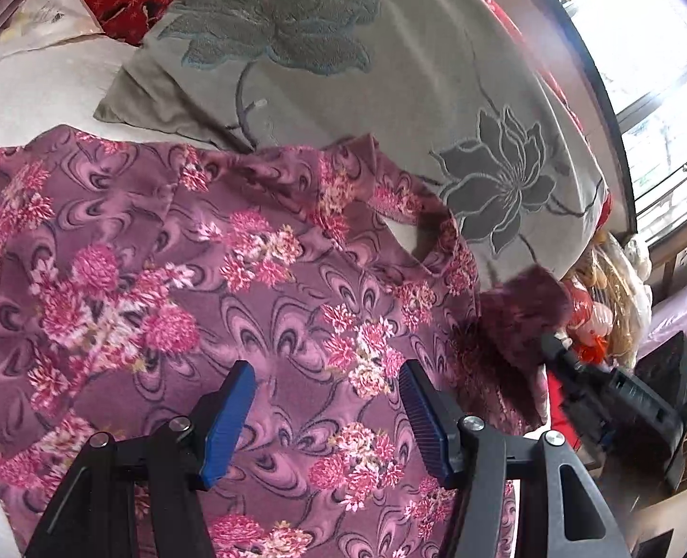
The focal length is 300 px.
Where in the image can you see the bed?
(30, 91)

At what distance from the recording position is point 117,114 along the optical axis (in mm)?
139

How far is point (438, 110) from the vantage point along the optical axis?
20.9 cm

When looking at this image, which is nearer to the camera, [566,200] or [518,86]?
[518,86]

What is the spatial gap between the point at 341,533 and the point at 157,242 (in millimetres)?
182

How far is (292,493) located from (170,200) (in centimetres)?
16.7

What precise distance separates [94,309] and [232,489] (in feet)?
0.318

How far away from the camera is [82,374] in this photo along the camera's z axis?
73mm

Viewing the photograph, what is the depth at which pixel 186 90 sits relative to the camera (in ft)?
0.487

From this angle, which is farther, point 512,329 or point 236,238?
point 512,329

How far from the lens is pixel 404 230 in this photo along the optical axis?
240 millimetres

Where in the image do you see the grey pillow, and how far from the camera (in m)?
(390, 96), 0.194 m

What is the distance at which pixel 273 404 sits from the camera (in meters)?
0.130

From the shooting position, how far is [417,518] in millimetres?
154

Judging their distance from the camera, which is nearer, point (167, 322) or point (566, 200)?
point (167, 322)

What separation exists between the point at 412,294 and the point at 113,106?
28.4 centimetres

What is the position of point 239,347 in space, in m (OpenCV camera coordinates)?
(-0.049, 0.032, 0.131)

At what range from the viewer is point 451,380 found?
0.239 m

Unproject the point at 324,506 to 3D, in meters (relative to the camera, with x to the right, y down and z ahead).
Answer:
(-0.008, 0.119, 0.121)
